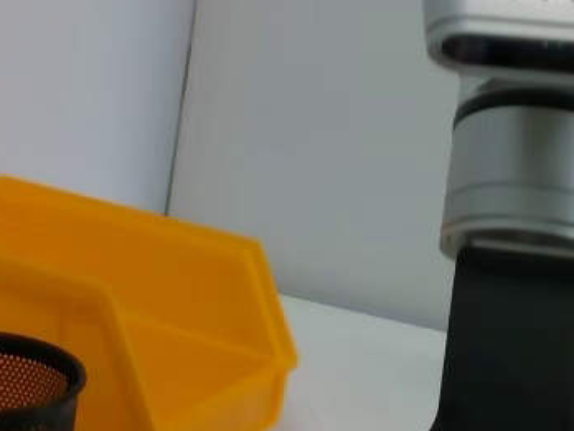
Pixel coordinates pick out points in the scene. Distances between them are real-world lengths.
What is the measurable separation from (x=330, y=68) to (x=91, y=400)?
48.9 centimetres

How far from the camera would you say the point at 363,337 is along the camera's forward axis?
2.677 feet

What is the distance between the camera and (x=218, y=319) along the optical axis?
1.857ft

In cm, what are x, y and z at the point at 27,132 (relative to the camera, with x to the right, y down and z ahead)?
(-17.5, -5.6, 69.7)

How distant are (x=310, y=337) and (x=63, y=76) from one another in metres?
0.272

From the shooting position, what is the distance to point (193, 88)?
91.4cm

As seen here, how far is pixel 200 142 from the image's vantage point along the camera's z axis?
91.9 centimetres

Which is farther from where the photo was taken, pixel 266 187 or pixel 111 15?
pixel 266 187

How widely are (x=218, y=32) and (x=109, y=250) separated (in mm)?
361

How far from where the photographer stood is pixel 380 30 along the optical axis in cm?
85.7

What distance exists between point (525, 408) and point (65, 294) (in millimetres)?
240

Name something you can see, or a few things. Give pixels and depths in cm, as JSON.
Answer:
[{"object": "yellow parts bin", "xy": [84, 296], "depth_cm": 44.1}]

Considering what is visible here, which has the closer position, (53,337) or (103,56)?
(53,337)

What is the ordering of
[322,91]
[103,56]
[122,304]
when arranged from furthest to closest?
[322,91]
[103,56]
[122,304]

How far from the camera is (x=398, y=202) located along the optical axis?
2.872ft

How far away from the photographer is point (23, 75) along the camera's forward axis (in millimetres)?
678

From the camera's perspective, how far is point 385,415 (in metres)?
0.664

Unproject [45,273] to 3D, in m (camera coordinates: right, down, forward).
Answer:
(-0.105, 0.025, 0.450)
